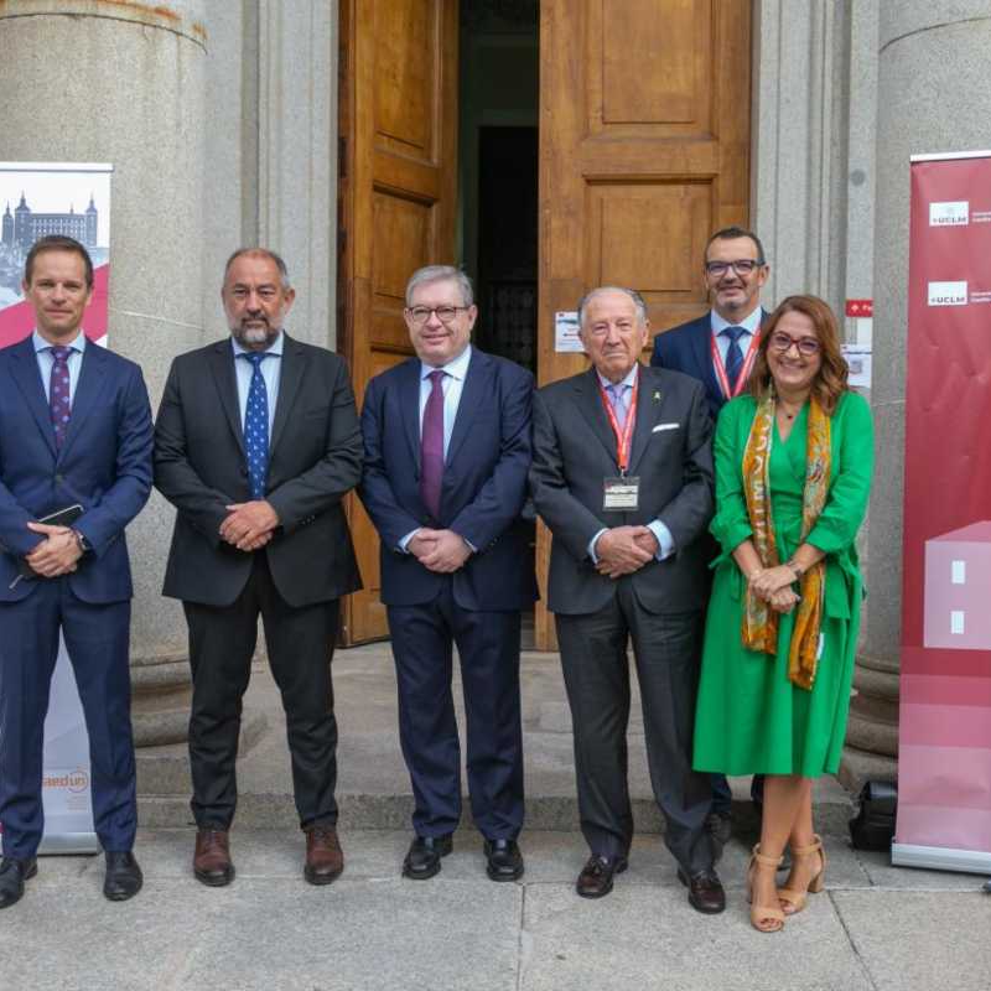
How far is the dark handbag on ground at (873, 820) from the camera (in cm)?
445.3
